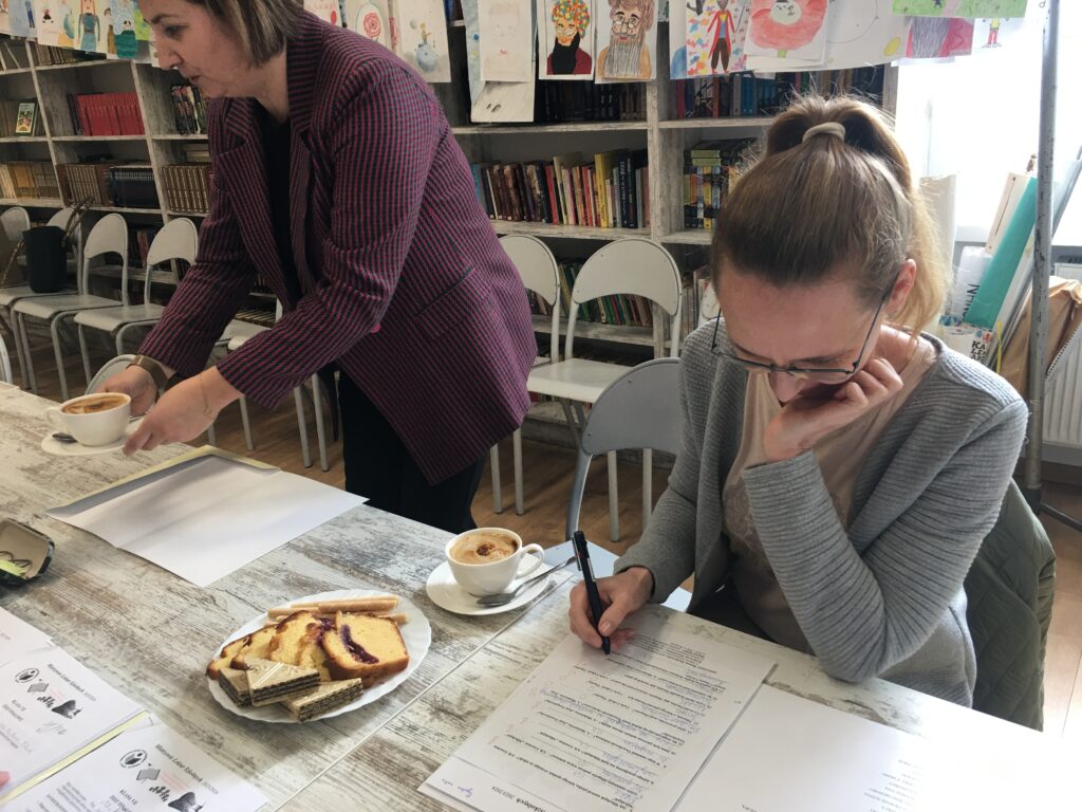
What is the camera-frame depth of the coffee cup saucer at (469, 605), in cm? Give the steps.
Edge pixels: (427, 577), (531, 602)
True span parallel to the image plane ≈ 12.1 cm
Span in pixels = sqrt((531 - 427)^2 + (602 - 577)^2) = 107 px
Focal length ≈ 830 px
Depth = focal length * true span / span in pixels = 830 * 12.1 / 107 = 93.9 cm
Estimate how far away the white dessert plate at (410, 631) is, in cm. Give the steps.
Edge pixels: (211, 693), (428, 620)
True span parallel to the image plane ≈ 23.3 cm
Span in pixels = sqrt((428 - 211)^2 + (693 - 620)^2) = 229 px
Depth = focal length * true span / span in pixels = 830 * 23.3 / 229 = 84.4 cm
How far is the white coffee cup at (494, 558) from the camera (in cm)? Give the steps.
Edge pixels: (445, 556), (544, 556)
True span parallel to the image plane ≈ 10.9 cm
Span in pixels = 544 - 445 = 99 px
Depth = focal length * true span / span in pixels = 830 * 10.9 / 99 = 91.4 cm
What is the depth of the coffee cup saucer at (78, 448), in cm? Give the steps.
Edge pixels: (41, 442), (136, 427)
True span parallel to the image plane ≈ 15.0 cm
Span in pixels = sqrt((136 - 41)^2 + (442 - 427)^2) = 96 px
Depth = focal length * true span / span in pixels = 830 * 15.0 / 96 = 129.7 cm
